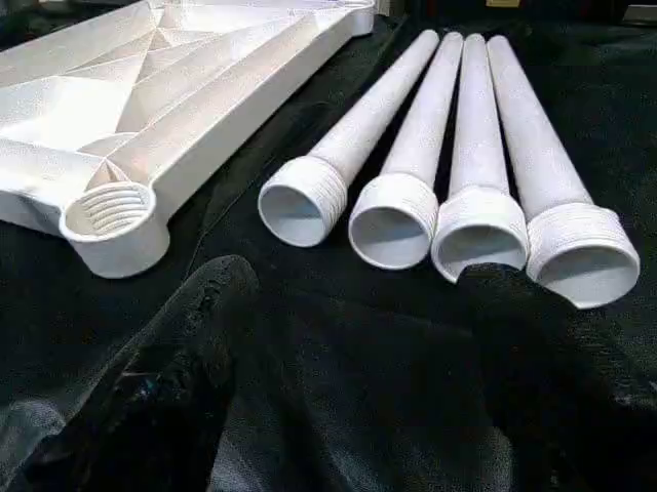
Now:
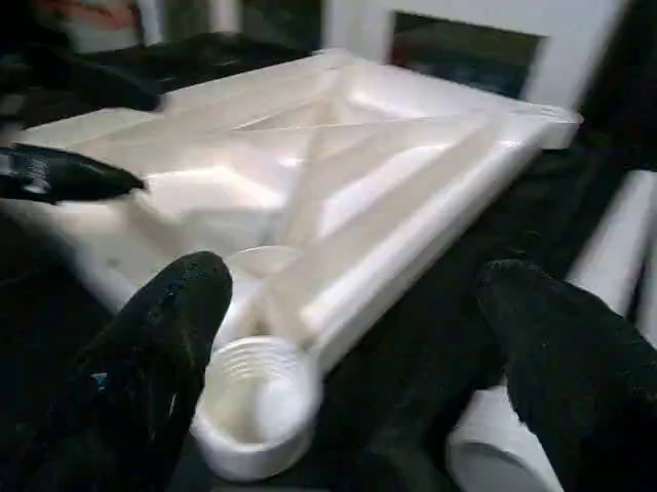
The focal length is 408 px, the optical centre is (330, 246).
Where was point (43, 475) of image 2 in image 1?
on the gripper
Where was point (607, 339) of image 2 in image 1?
on the gripper
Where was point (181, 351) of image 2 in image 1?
on the gripper
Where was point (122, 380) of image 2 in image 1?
on the gripper
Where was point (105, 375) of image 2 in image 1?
on the gripper
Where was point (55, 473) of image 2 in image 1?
on the gripper
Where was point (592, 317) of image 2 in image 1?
on the gripper
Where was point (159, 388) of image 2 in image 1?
on the gripper
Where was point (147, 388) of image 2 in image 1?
on the gripper
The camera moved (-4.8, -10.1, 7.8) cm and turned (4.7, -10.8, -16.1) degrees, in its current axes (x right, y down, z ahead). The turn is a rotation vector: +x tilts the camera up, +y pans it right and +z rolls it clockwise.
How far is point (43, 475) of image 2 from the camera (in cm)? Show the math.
Match in image 1: it moves with the camera, so can't triangulate
Estimated depth ≈ 5.3 cm
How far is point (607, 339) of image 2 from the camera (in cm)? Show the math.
Match in image 1: it moves with the camera, so can't triangulate
Estimated depth ≈ 6.8 cm
